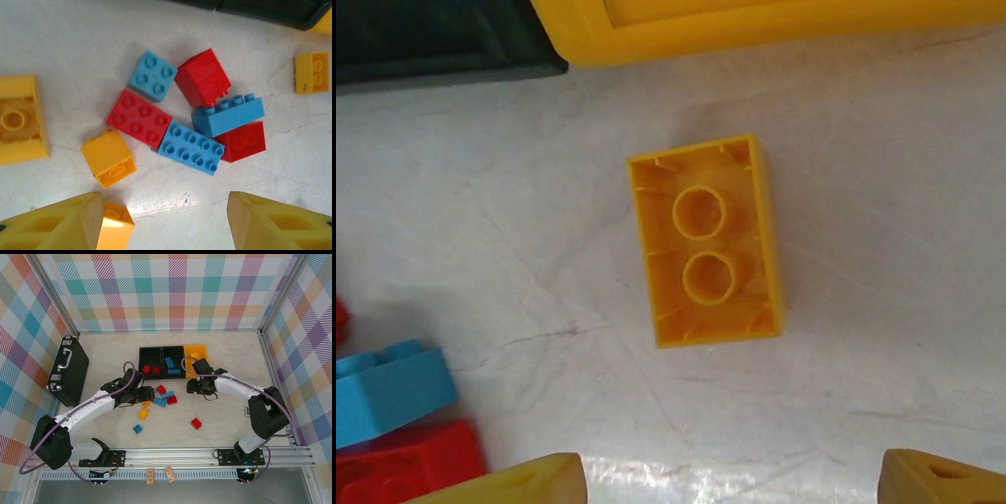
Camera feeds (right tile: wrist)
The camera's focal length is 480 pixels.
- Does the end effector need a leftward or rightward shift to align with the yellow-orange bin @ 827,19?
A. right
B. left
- A.
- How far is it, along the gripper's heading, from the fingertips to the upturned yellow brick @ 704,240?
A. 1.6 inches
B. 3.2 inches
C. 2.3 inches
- A.
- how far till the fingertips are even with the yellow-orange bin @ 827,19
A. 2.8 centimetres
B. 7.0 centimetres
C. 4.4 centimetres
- C.
